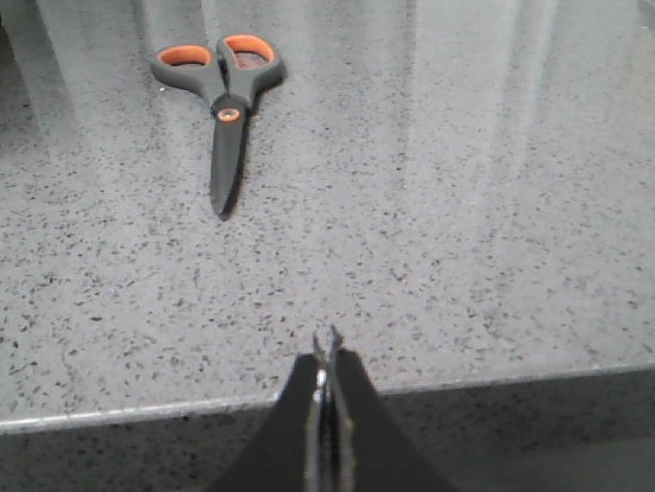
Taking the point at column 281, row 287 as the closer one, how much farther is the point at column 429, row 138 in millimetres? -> About 88mm.
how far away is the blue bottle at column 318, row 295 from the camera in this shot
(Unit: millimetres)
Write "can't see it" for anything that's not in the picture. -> can't see it
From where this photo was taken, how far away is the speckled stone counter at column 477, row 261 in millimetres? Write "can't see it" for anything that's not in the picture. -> Roughly 213mm from the viewpoint.
